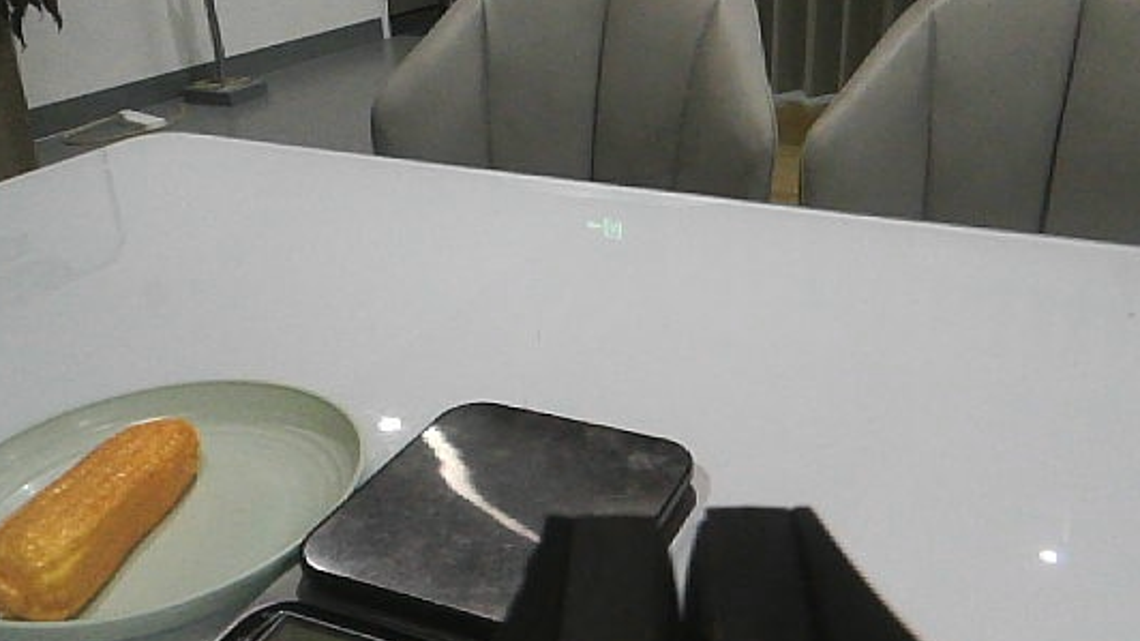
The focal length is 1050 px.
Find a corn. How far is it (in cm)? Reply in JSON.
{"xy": [69, 539], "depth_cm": 45.0}
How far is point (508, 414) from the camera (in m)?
0.535
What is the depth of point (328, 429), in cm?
56.2
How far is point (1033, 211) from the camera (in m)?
1.129
